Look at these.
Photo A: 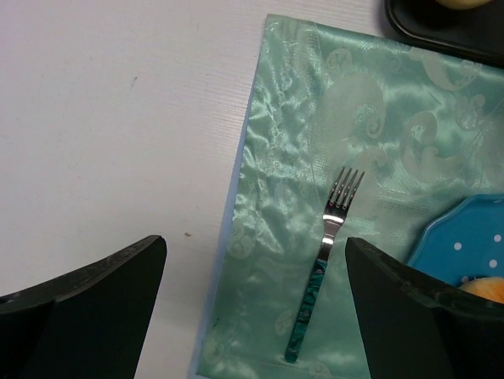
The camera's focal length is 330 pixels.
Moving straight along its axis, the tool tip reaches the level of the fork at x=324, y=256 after 0.099 m.
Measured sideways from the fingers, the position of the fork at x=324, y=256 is 0.066 m to the right.
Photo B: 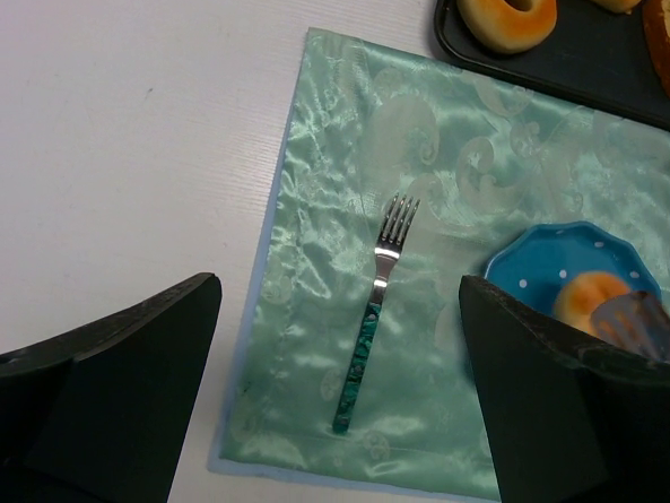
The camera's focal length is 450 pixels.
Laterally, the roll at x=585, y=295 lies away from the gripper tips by 0.190 m to the right.
